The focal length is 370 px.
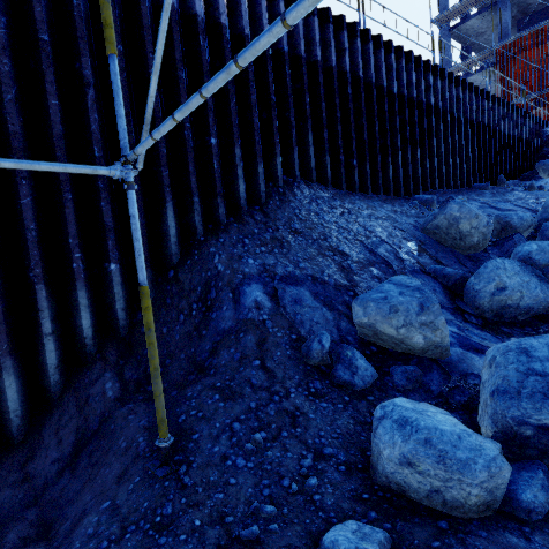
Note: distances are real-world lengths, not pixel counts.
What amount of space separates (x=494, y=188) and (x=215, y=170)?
10.9 meters

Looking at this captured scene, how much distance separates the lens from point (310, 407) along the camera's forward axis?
12.5 feet

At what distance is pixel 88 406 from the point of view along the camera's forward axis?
172 inches

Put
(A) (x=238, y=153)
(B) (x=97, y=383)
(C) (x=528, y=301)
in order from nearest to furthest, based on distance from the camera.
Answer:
(B) (x=97, y=383), (C) (x=528, y=301), (A) (x=238, y=153)

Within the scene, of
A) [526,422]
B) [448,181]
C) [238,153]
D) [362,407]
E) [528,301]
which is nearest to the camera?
[526,422]

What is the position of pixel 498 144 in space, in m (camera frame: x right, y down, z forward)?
(8.49, -4.85, 15.63)

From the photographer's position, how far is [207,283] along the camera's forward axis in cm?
563

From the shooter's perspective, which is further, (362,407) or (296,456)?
(362,407)

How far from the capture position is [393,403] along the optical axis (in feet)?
9.64

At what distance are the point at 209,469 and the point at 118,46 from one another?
19.1ft

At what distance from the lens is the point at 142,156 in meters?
3.10

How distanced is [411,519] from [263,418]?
1591 millimetres

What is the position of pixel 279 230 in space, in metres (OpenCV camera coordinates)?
(0.06, -0.75, 6.63)

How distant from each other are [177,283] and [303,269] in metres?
2.00

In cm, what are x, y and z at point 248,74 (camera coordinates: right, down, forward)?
(-52, -362, 715)

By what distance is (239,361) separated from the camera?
4423mm

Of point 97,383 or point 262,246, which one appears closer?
point 97,383

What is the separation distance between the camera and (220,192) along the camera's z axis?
6542 millimetres

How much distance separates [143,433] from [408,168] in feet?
32.3

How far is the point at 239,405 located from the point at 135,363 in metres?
1.93

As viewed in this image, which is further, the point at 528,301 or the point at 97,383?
the point at 528,301

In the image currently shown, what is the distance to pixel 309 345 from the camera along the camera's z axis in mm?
4456

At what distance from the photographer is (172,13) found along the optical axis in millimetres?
6148
